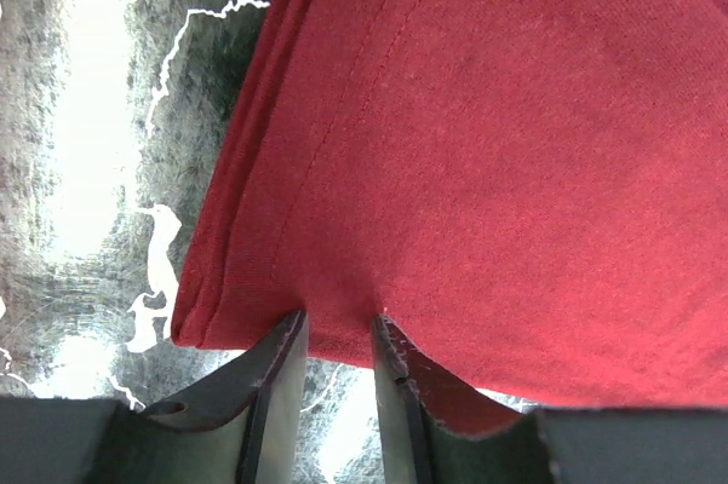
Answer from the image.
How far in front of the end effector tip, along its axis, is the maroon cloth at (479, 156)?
2.9 cm
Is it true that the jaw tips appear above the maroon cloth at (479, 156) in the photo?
no
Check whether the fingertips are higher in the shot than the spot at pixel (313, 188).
no
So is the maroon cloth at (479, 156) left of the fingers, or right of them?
right
